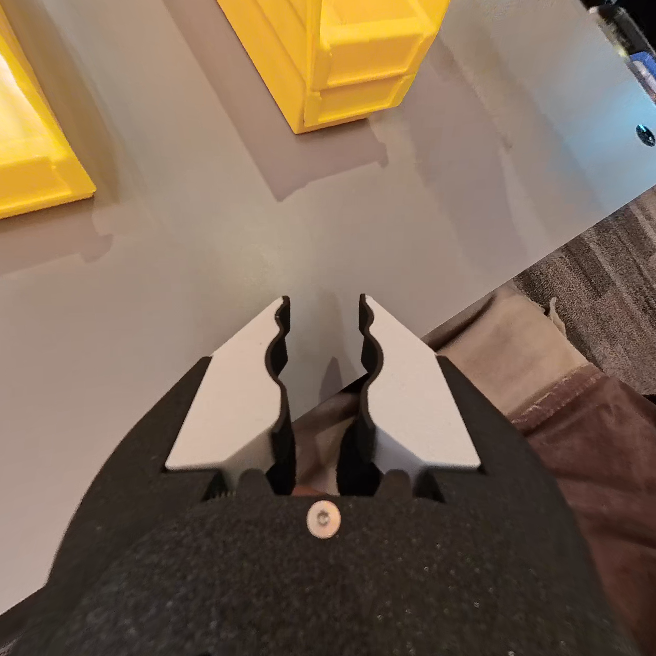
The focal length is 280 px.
Estimate the true distance between the point at column 596, row 232 and the point at column 4, row 75. No need to be exact. -> about 189 centimeters
Can you tell how far the point at column 596, row 232 is from the camera? No need to be exact. -> about 131 centimeters
At what distance from the camera does the point at column 490, row 611 appear? No need to be exact. -> about 4 centimeters
